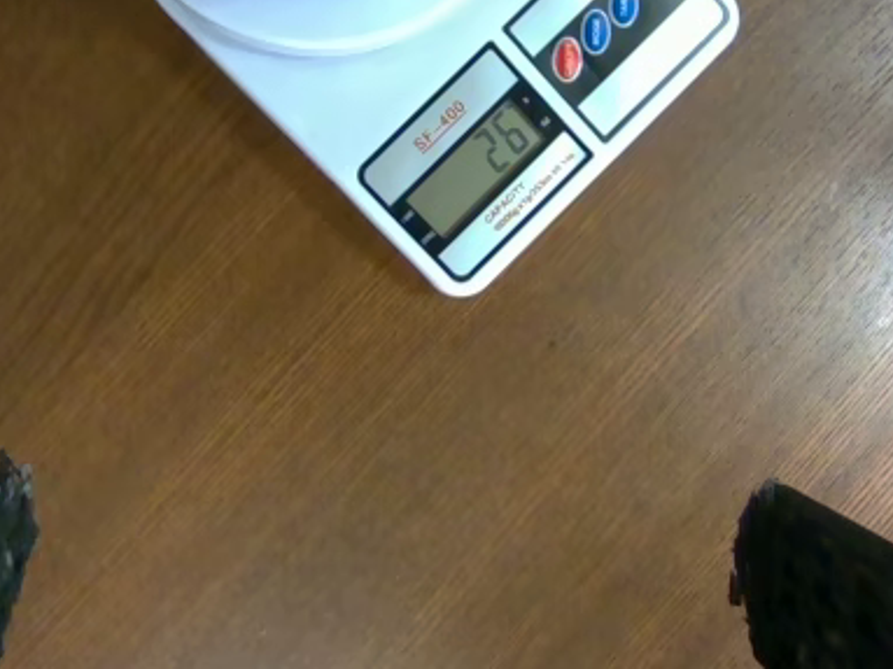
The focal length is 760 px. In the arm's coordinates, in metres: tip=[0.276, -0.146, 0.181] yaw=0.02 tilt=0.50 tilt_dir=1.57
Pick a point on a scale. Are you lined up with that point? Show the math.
Scale: pixel (460, 75)
Where the gripper would land: (387, 361)
Gap right in the image ~ 0.025 m
Gap up in the image ~ 0.104 m
Image right, in the arm's axes = (cos(yaw), sin(yaw)) = (cos(0.02), sin(0.02)) = (1.000, 0.020)
Image up, in the arm's axes = (-sin(yaw), cos(yaw)) = (-0.020, 1.000)
Move = gap right * image right + gap up * image up = 0.025 * (1.000, 0.020) + 0.104 * (-0.020, 1.000) = (0.023, 0.104) m
Target = tip + move = (0.276, -0.146) + (0.023, 0.104) = (0.299, -0.042) m
Distance to move = sqrt(0.023**2 + 0.104**2) = 0.107 m
Lined up (within 0.02 m)? 0.107 >= 0.02, so no
